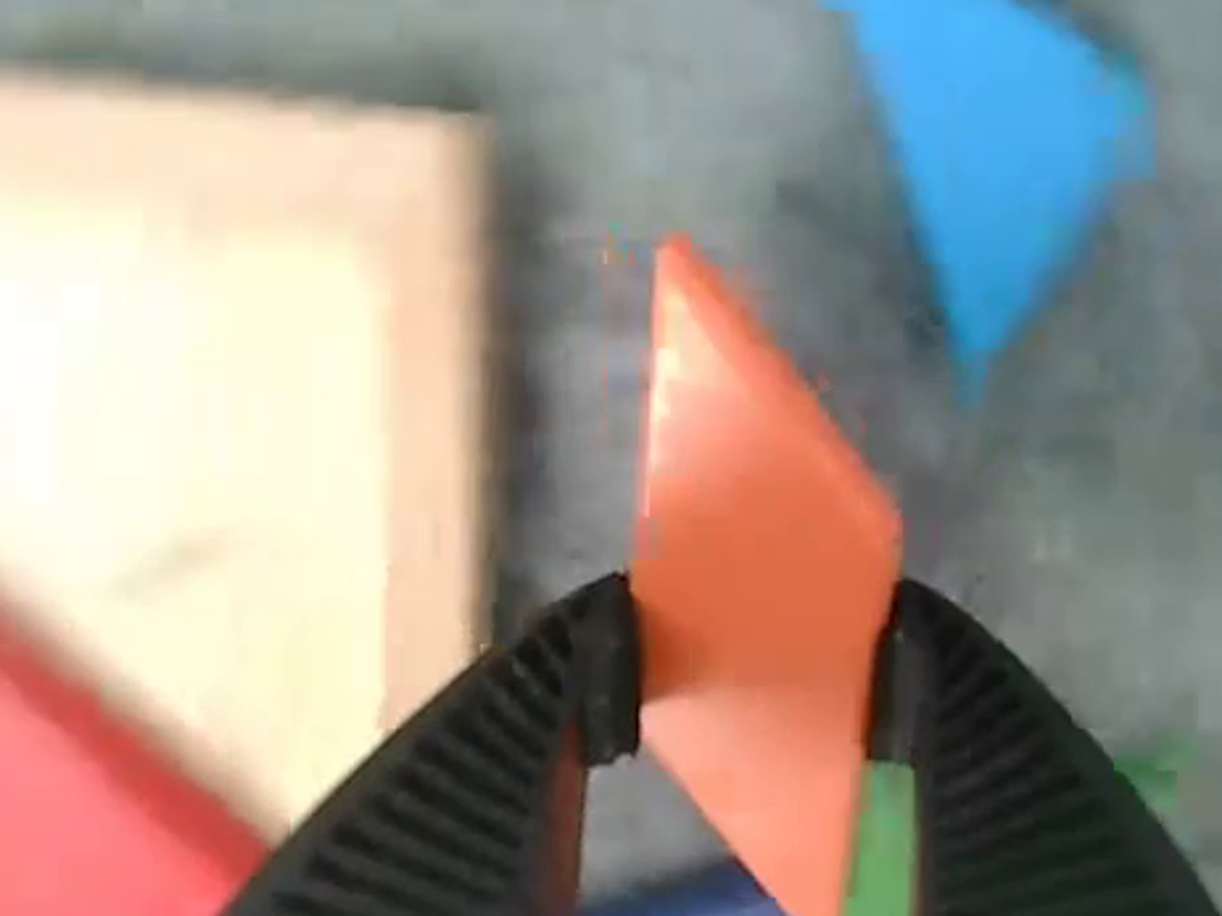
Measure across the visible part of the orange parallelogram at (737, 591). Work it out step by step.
True size ~ 2.6 cm
Edge pixels: (631, 583), (889, 604)
Size in the image = sqrt((889 - 631)**2 + (604 - 583)**2) = 259 px
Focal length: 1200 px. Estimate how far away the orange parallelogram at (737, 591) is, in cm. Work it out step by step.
Distance from the camera = focal length * true size / size in the image = 1200 * 2.6 / 259 = 12.0 cm
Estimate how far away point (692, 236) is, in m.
0.131
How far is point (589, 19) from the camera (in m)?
0.123
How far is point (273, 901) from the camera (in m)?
0.084
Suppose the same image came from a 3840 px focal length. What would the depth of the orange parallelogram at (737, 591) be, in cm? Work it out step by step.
Distance from the camera = focal length * true size / size in the image = 3840 * 2.6 / 259 = 38.5 cm
